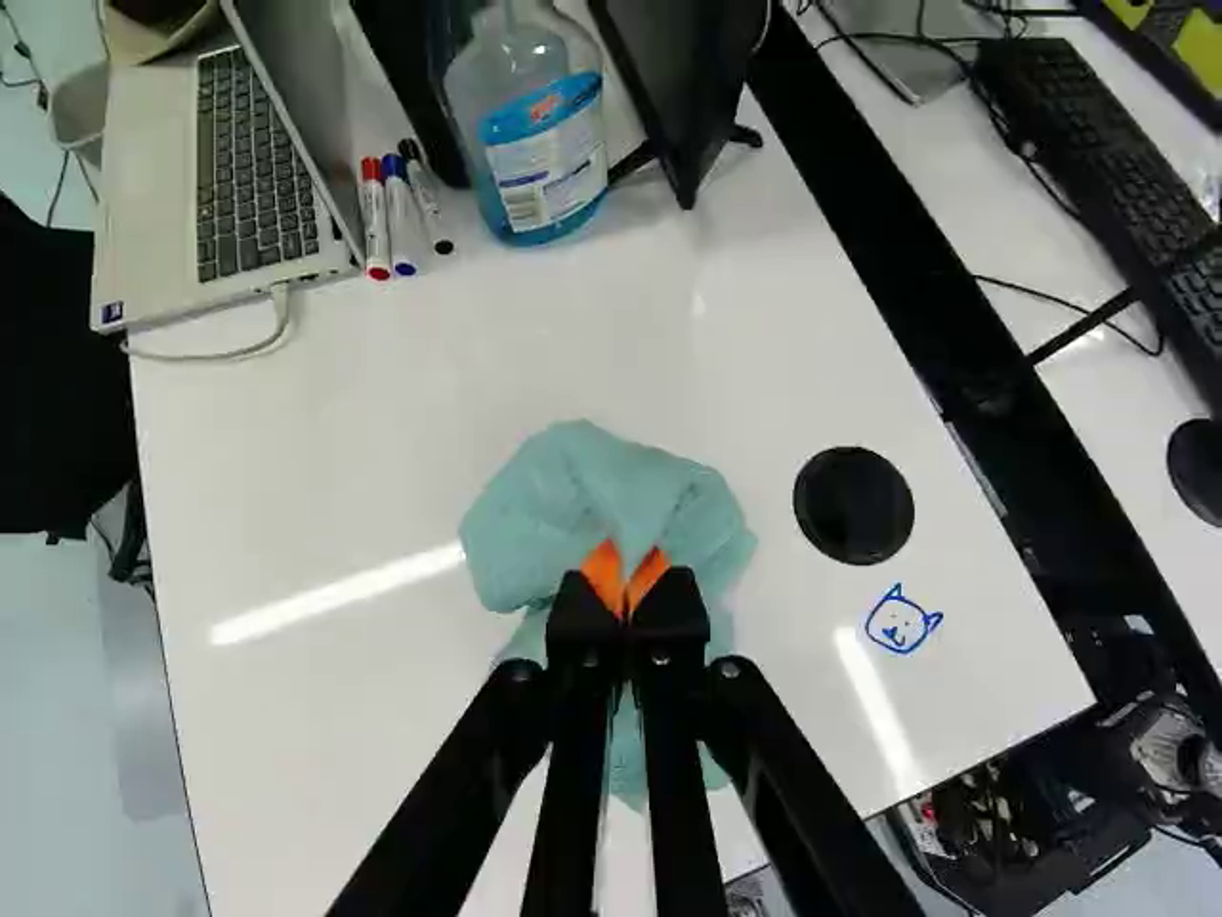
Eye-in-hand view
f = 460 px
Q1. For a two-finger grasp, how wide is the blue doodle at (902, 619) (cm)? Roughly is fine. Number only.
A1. 4

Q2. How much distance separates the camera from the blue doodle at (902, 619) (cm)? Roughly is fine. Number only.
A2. 32

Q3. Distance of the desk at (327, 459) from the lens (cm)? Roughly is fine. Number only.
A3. 35

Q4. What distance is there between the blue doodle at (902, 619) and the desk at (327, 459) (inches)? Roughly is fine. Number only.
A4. 17

